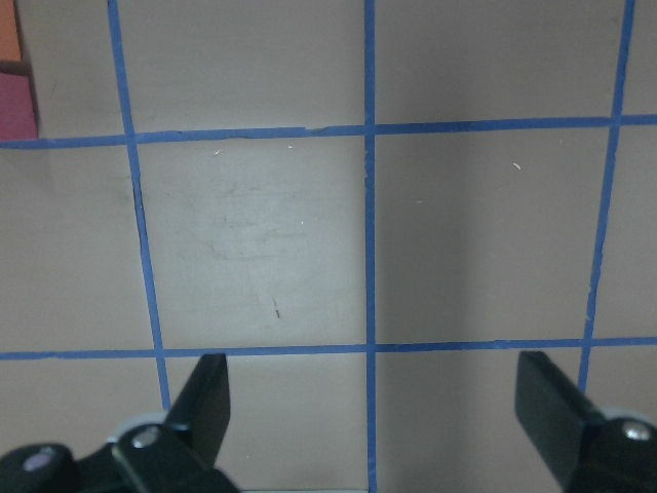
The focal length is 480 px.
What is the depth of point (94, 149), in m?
0.48
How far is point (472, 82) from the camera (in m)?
0.46
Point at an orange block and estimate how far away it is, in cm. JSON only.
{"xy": [10, 51], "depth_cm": 45.5}
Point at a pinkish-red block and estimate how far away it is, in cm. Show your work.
Pixel: (16, 112)
Edge pixels: (18, 76), (18, 139)
Size in pixels = 139 - 76 = 63 px
Real size ≈ 5.9 cm
Distance from the camera = focal length · real size / size in pixels = 480 · 5.9 / 63 = 45.0 cm
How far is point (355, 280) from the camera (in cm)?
51.8
